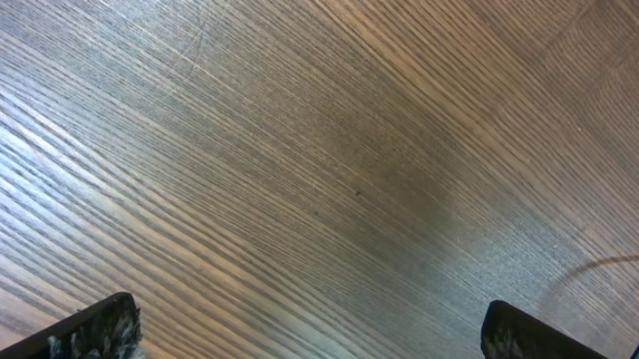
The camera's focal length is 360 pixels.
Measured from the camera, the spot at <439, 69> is 19 centimeters away.
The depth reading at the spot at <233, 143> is 19 centimeters.
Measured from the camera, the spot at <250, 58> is 18 centimeters away.
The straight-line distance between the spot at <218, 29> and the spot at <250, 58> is 2 centimeters.
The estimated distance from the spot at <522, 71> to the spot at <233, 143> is 16 centimeters.
